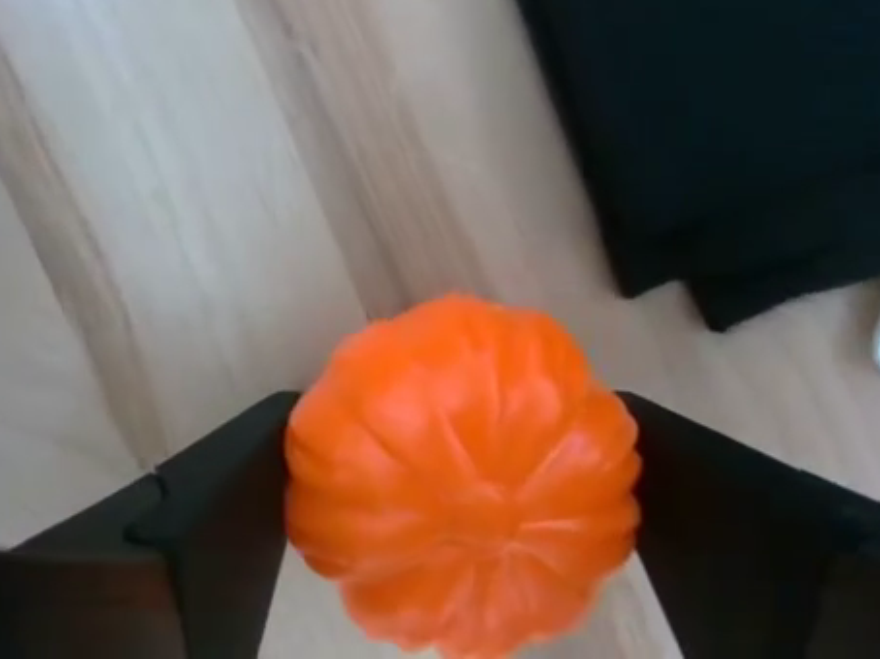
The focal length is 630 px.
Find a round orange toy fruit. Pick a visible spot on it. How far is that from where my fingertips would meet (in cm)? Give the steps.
Where the fingertips would meet: pixel (460, 426), depth ≈ 11.0 cm
Round orange toy fruit: pixel (464, 510), depth ≈ 7.6 cm
Ahead = object depth − fingertip depth = 7.6 − 11.0 = -3.4 cm
Right of the fingertips ≈ -0.3 cm
Down from the fingertips ≈ 0.5 cm
Total distance = √(ahead² + right² + down²) = √((-3.4)² + (-0.3)² + 0.5²) = 3.4 cm
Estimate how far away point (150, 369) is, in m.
0.10
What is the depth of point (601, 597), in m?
0.11
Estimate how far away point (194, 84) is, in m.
0.10
